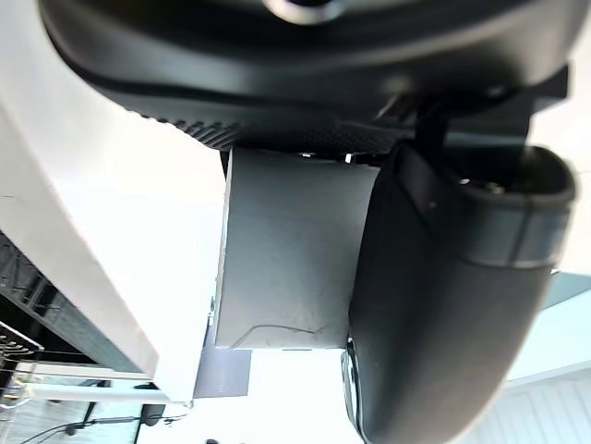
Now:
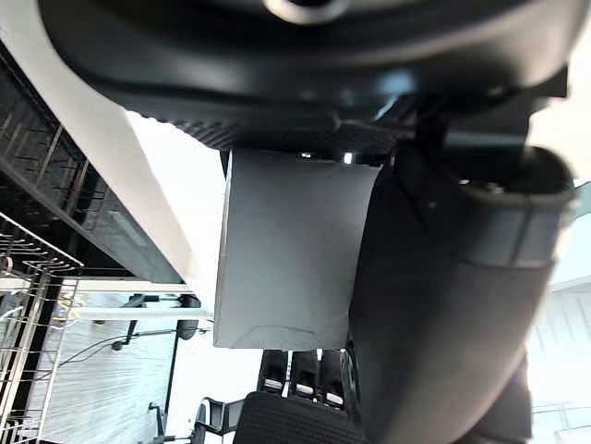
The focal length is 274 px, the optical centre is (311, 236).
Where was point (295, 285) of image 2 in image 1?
moved
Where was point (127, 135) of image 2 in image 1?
[87, 264]
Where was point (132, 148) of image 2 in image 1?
[91, 273]
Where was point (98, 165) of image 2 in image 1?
[54, 286]
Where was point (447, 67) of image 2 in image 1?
on the gripper
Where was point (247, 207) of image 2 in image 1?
moved
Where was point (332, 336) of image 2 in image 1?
moved
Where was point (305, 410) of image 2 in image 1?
out of view
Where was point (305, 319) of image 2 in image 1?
moved
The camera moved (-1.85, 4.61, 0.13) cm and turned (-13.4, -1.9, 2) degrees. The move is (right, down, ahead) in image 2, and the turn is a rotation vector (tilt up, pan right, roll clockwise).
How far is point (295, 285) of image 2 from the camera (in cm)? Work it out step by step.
Same point in image 1: it moved, so can't triangulate
Estimated depth ≈ 8.3 cm
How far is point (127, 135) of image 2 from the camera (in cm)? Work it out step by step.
Same point in image 1: (87, 264)
Lens distortion: small
Corrected for the turn = (87, 264) rotated by (13.4, 1.9, -2) degrees = (102, 207)
Disparity in y = 207 − 135 = 72 px
Pixels from centre = 207 − 236 = -29 px
Depth = (focal length × move down − pixels from centre × move ahead) / disparity = (274 × 4.61 − (-29) × 0.13) / 72 = (1263.14 − (-3.77)) / 72 = 1266.91 / 72 = 17.6 cm
